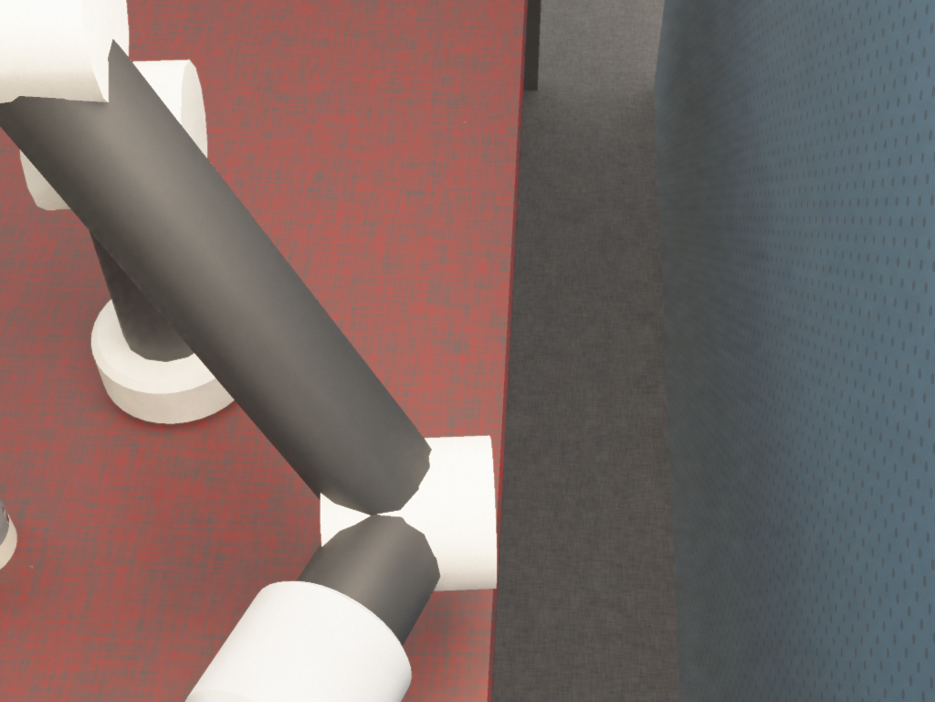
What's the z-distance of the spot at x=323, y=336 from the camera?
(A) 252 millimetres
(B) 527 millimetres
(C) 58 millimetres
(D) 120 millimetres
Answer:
(B) 527 millimetres
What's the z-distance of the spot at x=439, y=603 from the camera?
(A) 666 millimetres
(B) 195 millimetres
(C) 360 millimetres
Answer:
(A) 666 millimetres
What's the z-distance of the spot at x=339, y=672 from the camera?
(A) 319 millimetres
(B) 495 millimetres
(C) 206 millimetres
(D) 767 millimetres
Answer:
(B) 495 millimetres
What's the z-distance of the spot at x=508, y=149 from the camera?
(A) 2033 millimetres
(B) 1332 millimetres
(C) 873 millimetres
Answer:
(C) 873 millimetres
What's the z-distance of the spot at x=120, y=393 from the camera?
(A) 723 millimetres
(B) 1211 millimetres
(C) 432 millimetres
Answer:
(A) 723 millimetres
